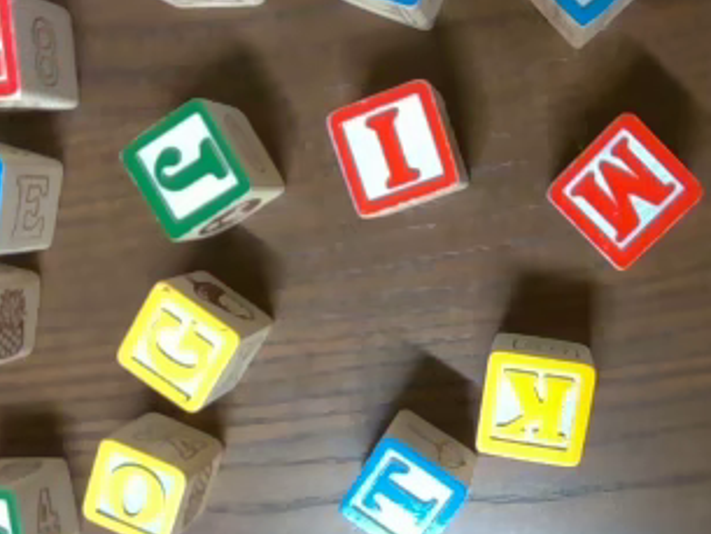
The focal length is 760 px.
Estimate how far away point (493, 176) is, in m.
0.231
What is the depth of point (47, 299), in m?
0.261
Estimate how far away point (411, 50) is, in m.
0.226
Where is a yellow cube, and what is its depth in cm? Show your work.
Pixel: (199, 329)
Opposite edges: (157, 391), (227, 289)
Span in pixels = √((227 − 157)² + (391 − 289)²) = 124 px
Physical span ≈ 3.8 cm
Depth = focal length × physical span / span in pixels = 760 × 3.8 / 124 = 23.3 cm
